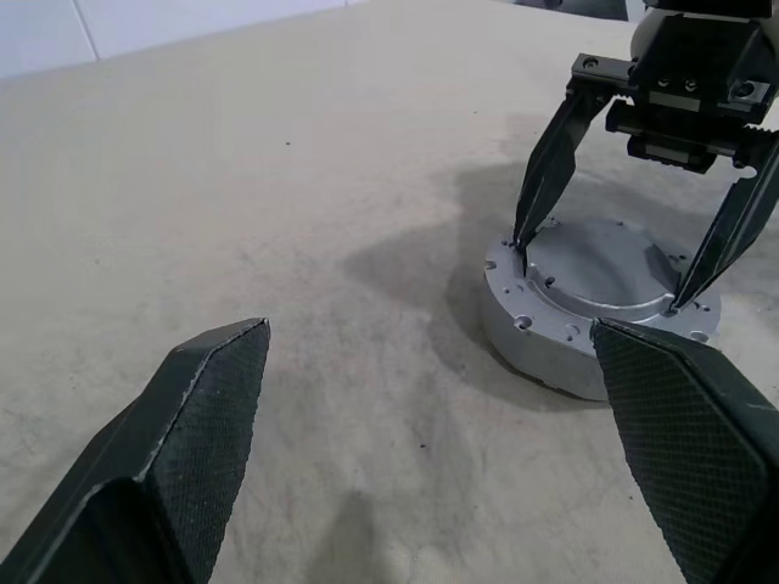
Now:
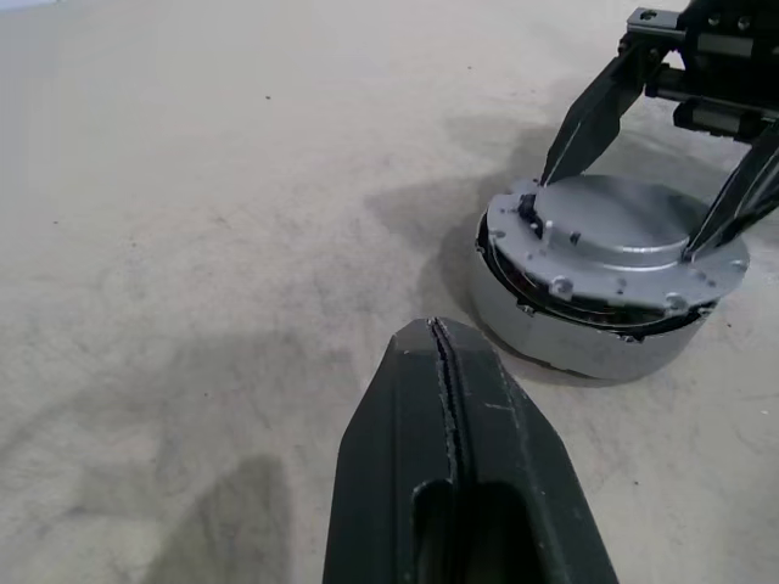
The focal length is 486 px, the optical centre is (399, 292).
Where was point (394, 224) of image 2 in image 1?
[405, 259]
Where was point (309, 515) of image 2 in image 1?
[329, 526]
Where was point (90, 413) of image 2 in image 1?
hidden
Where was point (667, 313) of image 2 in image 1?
moved
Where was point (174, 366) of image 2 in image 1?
hidden
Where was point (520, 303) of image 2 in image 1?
moved
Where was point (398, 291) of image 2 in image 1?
[409, 321]
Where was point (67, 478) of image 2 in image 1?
hidden
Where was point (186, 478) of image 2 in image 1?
hidden
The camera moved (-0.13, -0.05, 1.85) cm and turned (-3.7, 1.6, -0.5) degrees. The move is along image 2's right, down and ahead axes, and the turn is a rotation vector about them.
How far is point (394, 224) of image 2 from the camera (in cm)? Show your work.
Match in image 1: (405, 259)
Lens distortion: small
Corrected for the turn = (405, 259) rotated by (3.7, -1.6, 0.5) degrees = (392, 227)
Parallax in y = 227 − 224 = 3 px, too small to triangulate
Depth ≈ 24.8 cm
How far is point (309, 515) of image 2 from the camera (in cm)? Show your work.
Match in image 1: (329, 526)
Lens distortion: small
Corrected for the turn = (329, 526) rotated by (3.7, -1.6, 0.5) degrees = (315, 489)
Parallax in y = 489 − 515 = -26 px
Pixels from centre = 489 − 292 = 197 px
Depth = (focal length × move down − pixels from centre × move ahead) / parallax = (486 × (-0.05) − 197 × 1.85) / (-26) = (-24.3 − 364.45) / (-26) = -388.75 / (-26) = 15.0 cm
